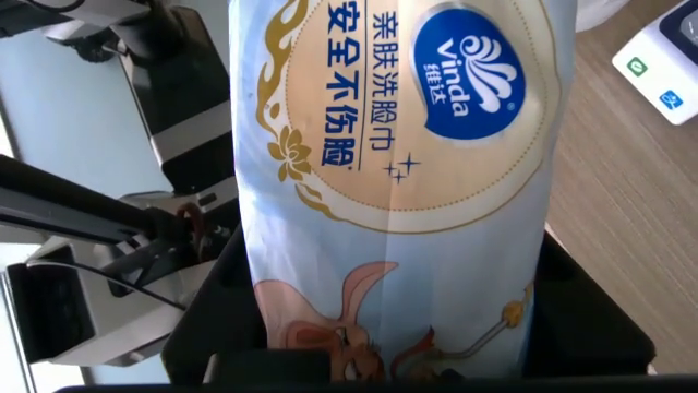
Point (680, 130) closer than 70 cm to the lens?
Yes
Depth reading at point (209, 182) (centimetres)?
54.3 cm
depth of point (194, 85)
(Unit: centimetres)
55.9 cm
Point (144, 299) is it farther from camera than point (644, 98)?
Yes
